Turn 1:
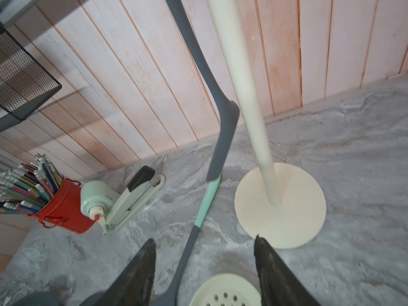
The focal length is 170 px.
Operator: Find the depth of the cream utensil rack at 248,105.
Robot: approx. 0.148m
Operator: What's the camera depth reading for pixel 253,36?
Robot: approx. 0.319m
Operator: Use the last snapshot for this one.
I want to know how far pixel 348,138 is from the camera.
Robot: approx. 0.302m
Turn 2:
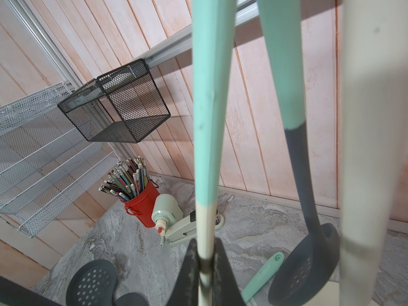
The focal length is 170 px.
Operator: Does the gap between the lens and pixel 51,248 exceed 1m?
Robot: no
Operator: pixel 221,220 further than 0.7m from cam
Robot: no
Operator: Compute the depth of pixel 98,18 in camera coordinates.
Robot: approx. 0.427m
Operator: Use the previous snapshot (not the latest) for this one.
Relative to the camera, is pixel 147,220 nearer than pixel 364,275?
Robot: no
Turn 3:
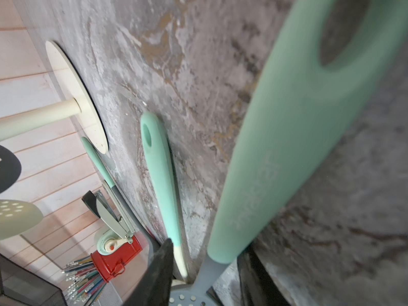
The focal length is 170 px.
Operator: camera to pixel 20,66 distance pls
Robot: approx. 0.326m
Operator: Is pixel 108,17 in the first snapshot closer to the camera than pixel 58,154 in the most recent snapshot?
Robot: yes
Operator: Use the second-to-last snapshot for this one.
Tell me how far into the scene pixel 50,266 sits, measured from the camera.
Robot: approx. 0.639m
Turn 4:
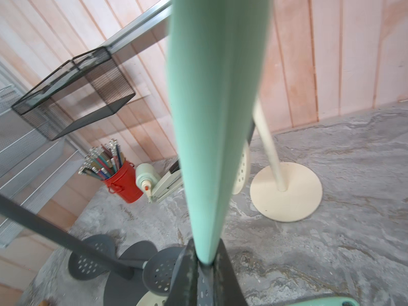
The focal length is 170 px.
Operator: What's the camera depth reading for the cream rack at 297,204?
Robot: approx. 0.329m
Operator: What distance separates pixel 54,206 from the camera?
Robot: approx. 0.668m
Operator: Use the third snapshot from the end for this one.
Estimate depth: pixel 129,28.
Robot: approx. 0.396m
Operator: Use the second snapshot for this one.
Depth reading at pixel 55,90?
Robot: approx. 0.563m
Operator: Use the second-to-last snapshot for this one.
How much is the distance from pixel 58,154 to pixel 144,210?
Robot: approx. 0.355m
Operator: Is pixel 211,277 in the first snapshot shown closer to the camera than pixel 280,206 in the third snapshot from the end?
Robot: yes
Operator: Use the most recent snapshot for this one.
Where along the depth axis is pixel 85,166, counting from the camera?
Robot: approx. 0.508m
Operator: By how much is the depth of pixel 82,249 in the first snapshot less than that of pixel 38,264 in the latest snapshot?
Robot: 0.181m
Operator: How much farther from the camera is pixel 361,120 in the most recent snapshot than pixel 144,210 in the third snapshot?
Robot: 0.142m
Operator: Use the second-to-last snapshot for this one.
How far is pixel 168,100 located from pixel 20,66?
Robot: approx. 0.429m
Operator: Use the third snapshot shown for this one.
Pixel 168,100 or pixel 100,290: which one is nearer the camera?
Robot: pixel 168,100
